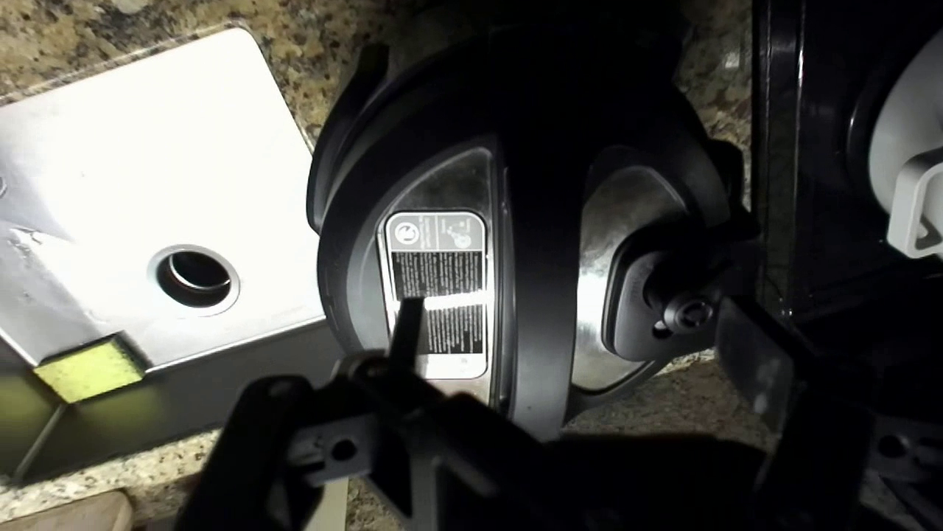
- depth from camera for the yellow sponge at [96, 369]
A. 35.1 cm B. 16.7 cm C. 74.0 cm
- C
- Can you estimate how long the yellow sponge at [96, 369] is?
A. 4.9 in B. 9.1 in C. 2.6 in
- A
